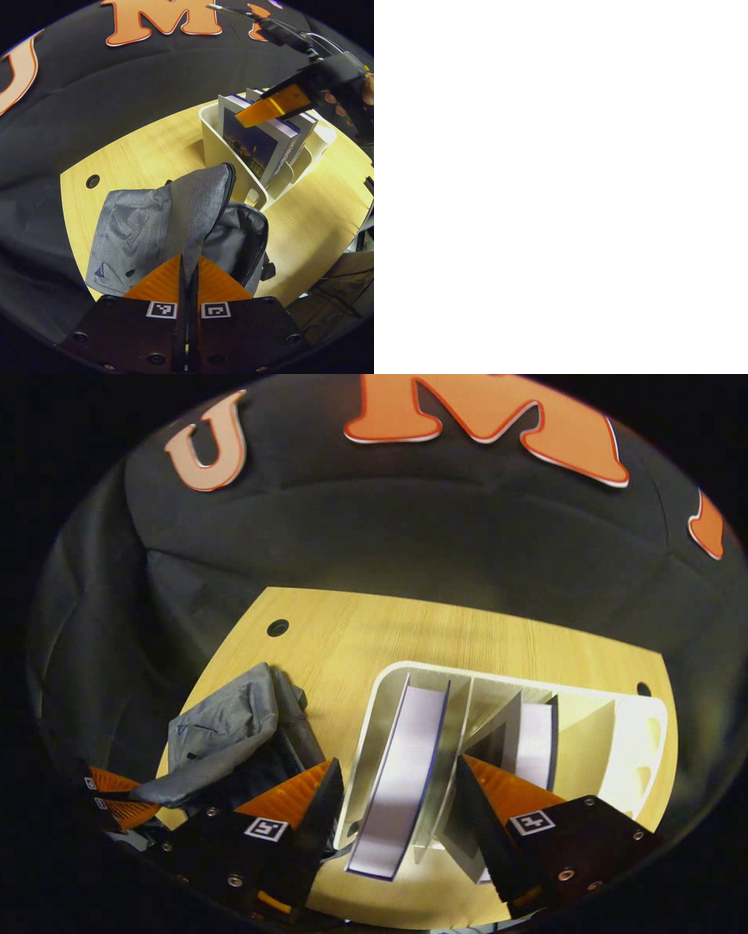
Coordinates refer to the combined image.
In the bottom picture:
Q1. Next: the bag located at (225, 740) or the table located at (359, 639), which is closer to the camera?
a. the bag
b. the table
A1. a

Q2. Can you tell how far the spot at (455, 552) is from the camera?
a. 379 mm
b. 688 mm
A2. a

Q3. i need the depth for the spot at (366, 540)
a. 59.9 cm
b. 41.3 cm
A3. b

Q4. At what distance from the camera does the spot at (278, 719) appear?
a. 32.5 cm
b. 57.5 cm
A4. a

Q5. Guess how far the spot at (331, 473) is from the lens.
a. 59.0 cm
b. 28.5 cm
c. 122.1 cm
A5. b

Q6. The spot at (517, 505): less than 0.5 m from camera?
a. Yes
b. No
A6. a

